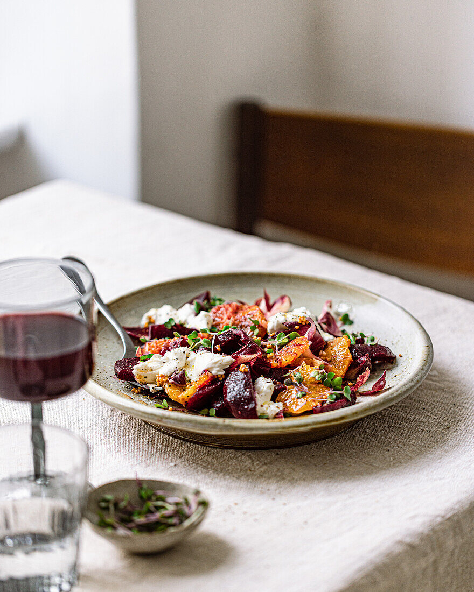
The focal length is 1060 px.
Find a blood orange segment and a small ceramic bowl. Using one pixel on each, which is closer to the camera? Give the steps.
Blood orange segment: pixel (239, 317), depth ≈ 92.7 cm
Small ceramic bowl: pixel (144, 538), depth ≈ 68.3 cm
Depths: 68.3 < 92.7
Answer: small ceramic bowl
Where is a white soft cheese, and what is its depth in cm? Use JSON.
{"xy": [181, 363], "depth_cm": 83.5}
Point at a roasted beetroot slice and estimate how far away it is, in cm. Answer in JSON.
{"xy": [241, 395], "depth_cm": 79.1}
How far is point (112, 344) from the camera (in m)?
0.937
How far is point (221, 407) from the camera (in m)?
0.802
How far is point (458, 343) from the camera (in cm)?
102.5
